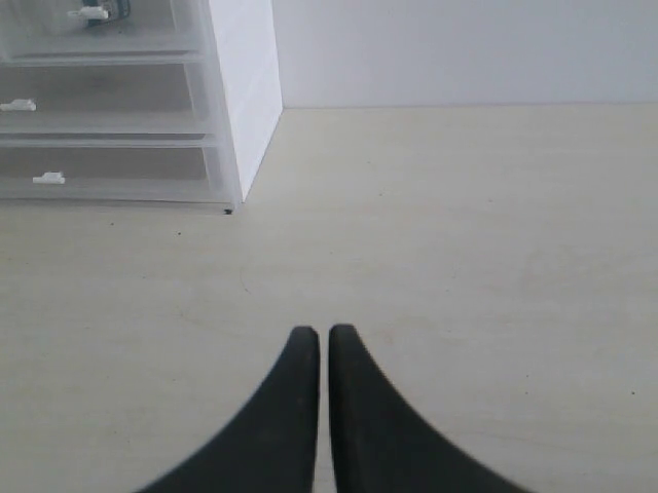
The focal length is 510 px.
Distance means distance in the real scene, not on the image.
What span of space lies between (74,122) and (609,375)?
459 millimetres

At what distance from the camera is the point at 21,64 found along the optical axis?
420mm

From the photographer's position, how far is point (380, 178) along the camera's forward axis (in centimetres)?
51.9

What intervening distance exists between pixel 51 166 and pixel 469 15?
47.4 cm

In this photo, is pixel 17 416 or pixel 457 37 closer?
pixel 17 416

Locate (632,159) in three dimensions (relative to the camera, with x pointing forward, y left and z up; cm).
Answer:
(52.1, -31.1, 6.7)

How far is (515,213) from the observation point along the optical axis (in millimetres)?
456

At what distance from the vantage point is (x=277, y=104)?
2.084 ft

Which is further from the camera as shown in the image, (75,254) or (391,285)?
(75,254)

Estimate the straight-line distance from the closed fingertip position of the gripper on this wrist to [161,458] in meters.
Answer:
0.21

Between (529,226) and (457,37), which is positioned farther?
(457,37)

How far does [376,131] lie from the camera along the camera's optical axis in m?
0.61

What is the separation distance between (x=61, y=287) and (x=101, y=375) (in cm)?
10.9

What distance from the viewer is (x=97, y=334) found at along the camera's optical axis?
1.189ft

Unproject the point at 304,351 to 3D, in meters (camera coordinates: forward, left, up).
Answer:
(0.101, 0.005, -0.025)

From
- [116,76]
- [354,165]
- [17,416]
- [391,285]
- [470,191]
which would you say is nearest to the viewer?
[17,416]

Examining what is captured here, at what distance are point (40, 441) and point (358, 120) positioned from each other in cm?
47.3

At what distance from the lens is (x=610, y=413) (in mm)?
291

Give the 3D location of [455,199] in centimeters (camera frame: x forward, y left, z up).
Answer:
(47.8, -12.1, 2.4)

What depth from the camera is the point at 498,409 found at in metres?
0.30

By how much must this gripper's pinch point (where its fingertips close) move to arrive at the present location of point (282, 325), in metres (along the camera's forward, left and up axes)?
(0.239, 0.032, -0.039)

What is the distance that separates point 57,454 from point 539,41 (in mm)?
610

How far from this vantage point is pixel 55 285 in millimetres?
408

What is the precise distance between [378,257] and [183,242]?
0.561 ft

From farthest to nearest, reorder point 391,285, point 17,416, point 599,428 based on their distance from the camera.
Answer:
point 391,285
point 17,416
point 599,428

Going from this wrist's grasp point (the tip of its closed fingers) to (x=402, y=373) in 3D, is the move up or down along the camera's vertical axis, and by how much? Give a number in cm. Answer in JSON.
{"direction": "down", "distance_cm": 6.2}

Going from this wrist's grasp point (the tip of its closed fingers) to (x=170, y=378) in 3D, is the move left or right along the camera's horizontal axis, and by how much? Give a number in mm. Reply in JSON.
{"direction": "left", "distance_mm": 100}
